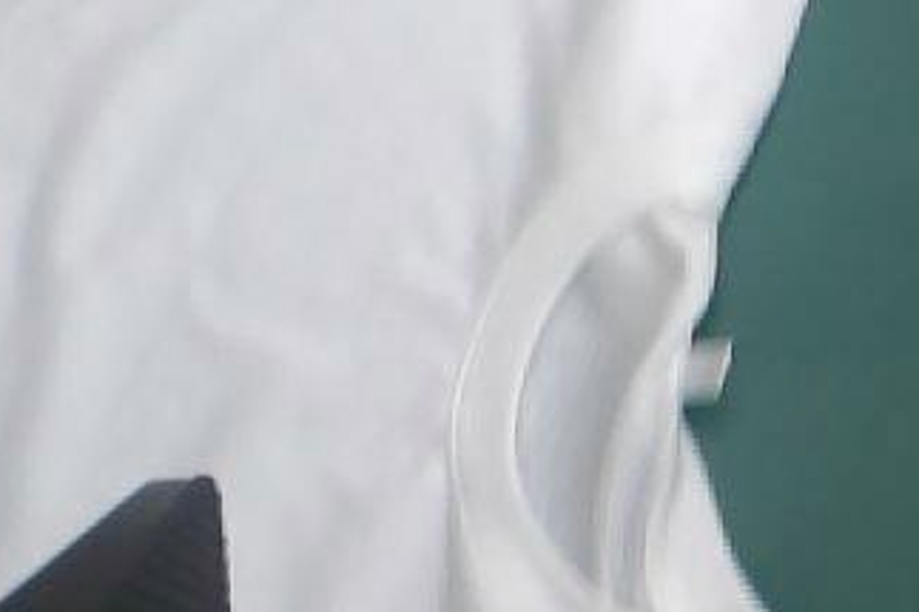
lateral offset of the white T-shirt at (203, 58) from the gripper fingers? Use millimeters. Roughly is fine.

Left: 118 mm.

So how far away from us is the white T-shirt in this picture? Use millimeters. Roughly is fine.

465 mm.

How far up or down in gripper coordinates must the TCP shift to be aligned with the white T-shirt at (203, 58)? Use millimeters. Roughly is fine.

Down: 45 mm.

